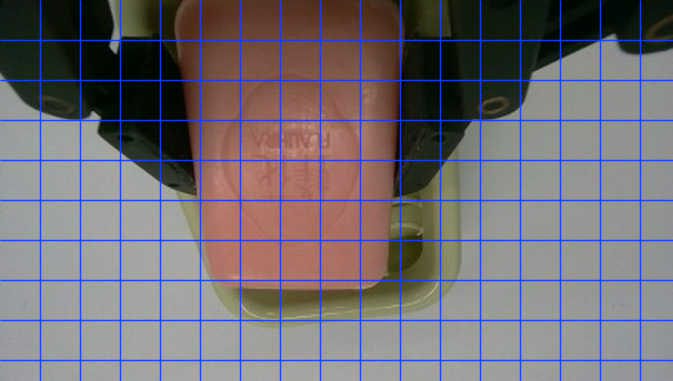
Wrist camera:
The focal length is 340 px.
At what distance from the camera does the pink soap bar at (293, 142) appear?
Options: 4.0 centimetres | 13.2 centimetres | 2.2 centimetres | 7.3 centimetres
7.3 centimetres
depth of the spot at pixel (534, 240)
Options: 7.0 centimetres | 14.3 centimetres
14.3 centimetres
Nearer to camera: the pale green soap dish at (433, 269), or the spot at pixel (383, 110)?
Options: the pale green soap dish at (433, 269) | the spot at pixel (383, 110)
the spot at pixel (383, 110)
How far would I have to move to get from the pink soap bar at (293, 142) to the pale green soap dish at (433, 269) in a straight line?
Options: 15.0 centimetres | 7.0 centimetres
7.0 centimetres
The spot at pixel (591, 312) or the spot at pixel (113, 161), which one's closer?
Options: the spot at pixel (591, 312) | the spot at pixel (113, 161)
the spot at pixel (113, 161)
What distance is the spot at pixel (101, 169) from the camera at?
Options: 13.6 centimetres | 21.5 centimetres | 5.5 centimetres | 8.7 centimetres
13.6 centimetres
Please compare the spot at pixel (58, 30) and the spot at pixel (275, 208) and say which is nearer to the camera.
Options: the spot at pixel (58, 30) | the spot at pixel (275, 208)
the spot at pixel (58, 30)
